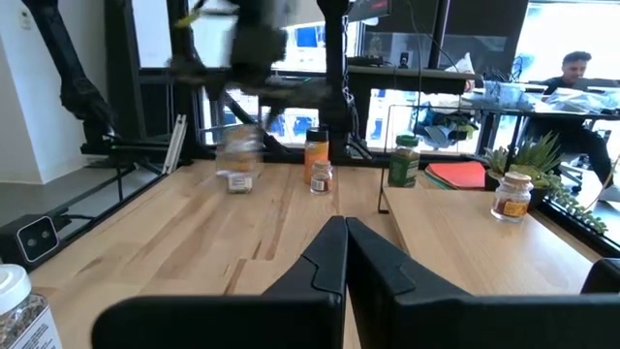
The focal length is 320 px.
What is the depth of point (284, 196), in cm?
58.8
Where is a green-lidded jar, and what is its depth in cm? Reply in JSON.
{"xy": [405, 155], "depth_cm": 60.1}
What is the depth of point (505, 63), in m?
3.100
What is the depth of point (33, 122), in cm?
226.6
